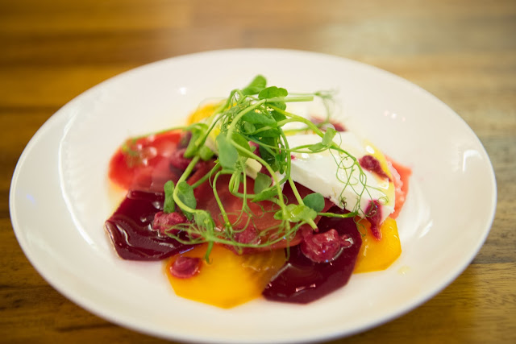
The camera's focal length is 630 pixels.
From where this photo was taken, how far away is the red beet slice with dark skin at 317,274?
Measured from the camera, the red beet slice with dark skin at 317,274 is 313 millimetres away.
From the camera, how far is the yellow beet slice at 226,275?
The range from the camera to the yellow beet slice at 226,275 is 318 millimetres.
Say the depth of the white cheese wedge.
The distance between the lens and the white cheese wedge is 352 millimetres.
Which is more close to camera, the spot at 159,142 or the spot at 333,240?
Of the spot at 159,142 and the spot at 333,240, the shallower in depth is the spot at 333,240.
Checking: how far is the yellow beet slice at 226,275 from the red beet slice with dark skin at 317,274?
The red beet slice with dark skin at 317,274 lies at a distance from the yellow beet slice at 226,275 of about 45 millimetres.
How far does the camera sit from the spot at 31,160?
The range from the camera to the spot at 31,160 is 345 millimetres.
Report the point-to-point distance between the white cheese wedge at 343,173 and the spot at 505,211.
The estimated distance from the spot at 505,211 to the white cheese wedge at 343,173 is 101 millimetres.
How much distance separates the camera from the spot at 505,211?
The spot at 505,211 appears at a camera distance of 368 millimetres.
